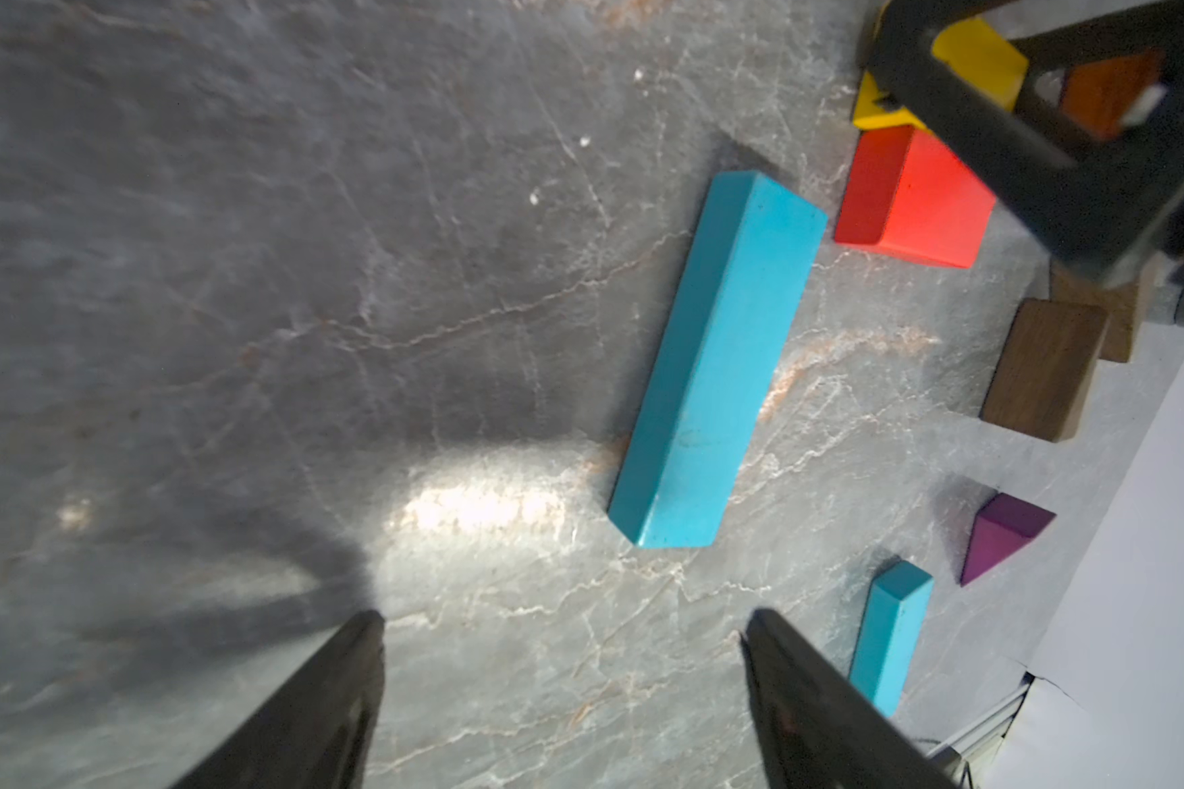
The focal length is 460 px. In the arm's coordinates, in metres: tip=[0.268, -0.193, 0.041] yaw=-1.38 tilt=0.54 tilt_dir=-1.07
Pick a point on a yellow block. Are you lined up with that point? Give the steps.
Yellow block: pixel (993, 78)
Where the gripper would land: (506, 559)
Offset right in the picture ≈ 0.146 m
Offset up in the picture ≈ 0.114 m
Picture right, in the arm's axes = (cos(yaw), sin(yaw)) = (cos(-1.38), sin(-1.38)) = (0.190, -0.982)
Picture up, in the arm's axes = (-sin(yaw), cos(yaw)) = (0.982, 0.190)
Move = offset right × picture right + offset up × picture up = 0.146 × (0.190, -0.982) + 0.114 × (0.982, 0.190) = (0.140, -0.122) m
New position = tip + move = (0.268, -0.193) + (0.140, -0.122) = (0.408, -0.315) m
Distance to move = √(0.140² + (-0.122)²) = 0.186 m
Lined up (within 0.02 m)? 0.186 ≥ 0.02, so no
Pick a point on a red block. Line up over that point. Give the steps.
Red block: pixel (917, 202)
Where the gripper would land: (506, 559)
Offset right in the picture ≈ 0.122 m
Offset up in the picture ≈ 0.082 m
Picture right, in the arm's axes = (cos(yaw), sin(yaw)) = (cos(-1.38), sin(-1.38)) = (0.190, -0.982)
Picture up, in the arm's axes = (-sin(yaw), cos(yaw)) = (0.982, 0.190)
Move = offset right × picture right + offset up × picture up = 0.122 × (0.190, -0.982) + 0.082 × (0.982, 0.190) = (0.104, -0.104) m
New position = tip + move = (0.268, -0.193) + (0.104, -0.104) = (0.372, -0.297) m
Distance to move = √(0.104² + (-0.104)²) = 0.147 m
Lined up before the move (within 0.02 m)? 0.147 ≥ 0.02, so no
